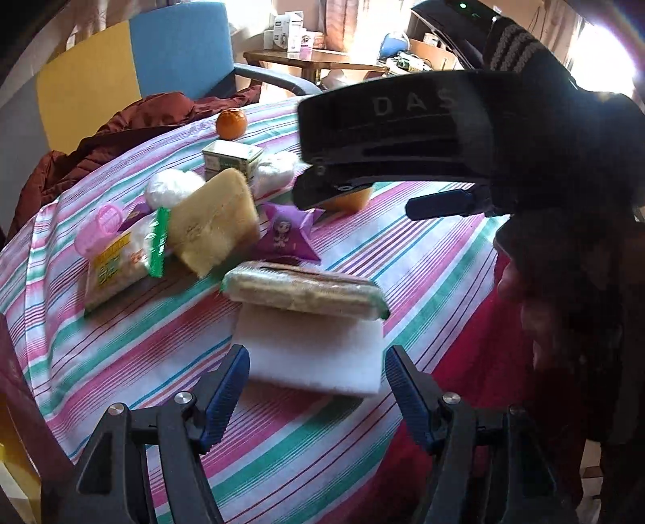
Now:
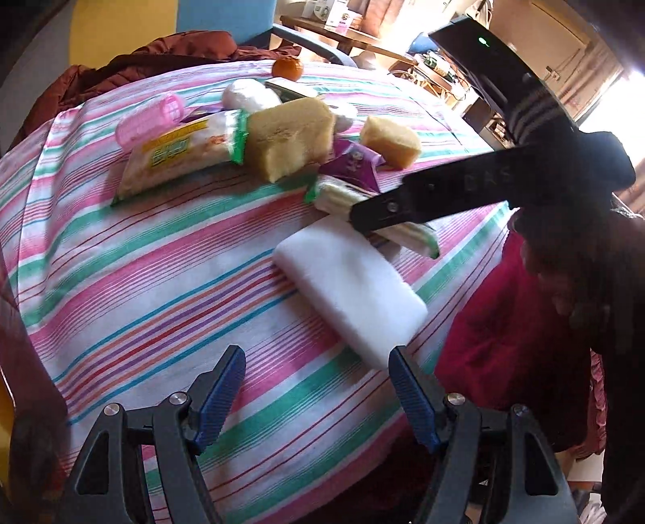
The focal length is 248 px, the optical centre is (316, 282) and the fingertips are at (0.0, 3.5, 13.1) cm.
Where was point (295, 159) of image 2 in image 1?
[219, 247]
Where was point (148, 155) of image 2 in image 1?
[97, 272]
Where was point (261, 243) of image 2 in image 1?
[195, 348]
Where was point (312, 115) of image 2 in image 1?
[221, 198]
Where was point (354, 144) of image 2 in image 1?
[280, 212]
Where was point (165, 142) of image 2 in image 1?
[106, 259]
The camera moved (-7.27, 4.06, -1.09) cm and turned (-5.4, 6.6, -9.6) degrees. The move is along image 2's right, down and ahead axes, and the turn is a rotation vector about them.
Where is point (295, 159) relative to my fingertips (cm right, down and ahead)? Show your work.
In image 1: (219, 247)
Lens distortion: small
Without the rotation = (219, 247) rotated by (5.4, -6.6, 9.6) degrees = (192, 201)
Shift in x = 192 - 295 = -103 px
Pixels from centre = 192 - 316 = -124 px
Depth = (focal length * move right - pixels from centre * move ahead) / shift = (248 * (-7.27) - (-124) * (-1.09)) / (-103) = (-1802.96 - 135.16) / (-103) = -1938.12 / (-103) = 18.8 cm
Right of the camera: about -1.8 cm
Down from the camera: about -10.2 cm
Offset = (right, down, depth) - fingertips = (-1.8, -10.2, 18.8) - (0.0, 3.5, 13.1) = (-1.8, -13.7, 5.7) cm
Would the fingertips close on that exact spot? no
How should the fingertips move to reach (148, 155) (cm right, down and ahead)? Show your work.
In image 1: (97, 272)
Lens distortion: too large to triangulate
Estimated depth: about 13.5 cm
Right of the camera: about -12.5 cm
Down from the camera: about -9.4 cm
Offset = (right, down, depth) - fingertips = (-12.5, -9.4, 13.5) - (0.0, 3.5, 13.1) = (-12.5, -12.9, 0.4) cm
Would the fingertips close on that exact spot? no
